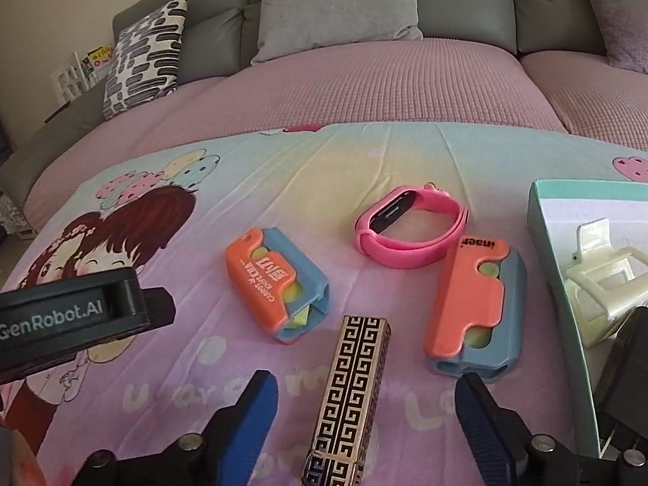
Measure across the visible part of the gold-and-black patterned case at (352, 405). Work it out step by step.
Physical size ≈ 2.2 cm
Edge pixels: (322, 399), (374, 411)
Size in pixels = √((374 − 322)² + (411 − 399)²) = 53 px
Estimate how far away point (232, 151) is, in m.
0.315
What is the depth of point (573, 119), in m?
0.341
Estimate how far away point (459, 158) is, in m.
0.237
